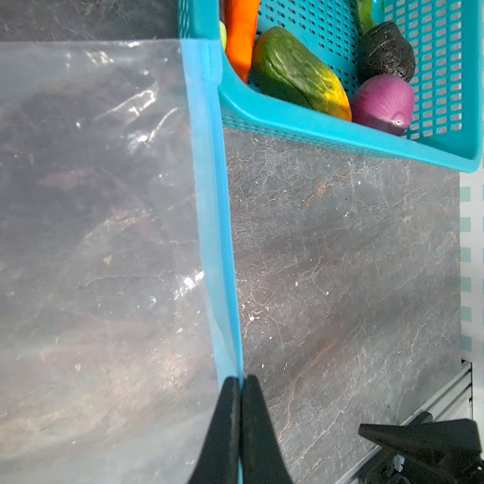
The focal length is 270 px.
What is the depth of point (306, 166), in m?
0.30
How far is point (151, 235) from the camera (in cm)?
20.6
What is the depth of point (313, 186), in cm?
30.6
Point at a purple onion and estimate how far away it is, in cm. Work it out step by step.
Location: (381, 103)
Edge pixels: (354, 93), (413, 110)
Size in pixels = sqrt((413 - 354)^2 + (110 - 93)^2) = 61 px
Real size: about 6.5 cm
Depth = focal length * real size / size in pixels = 270 * 6.5 / 61 = 28.8 cm
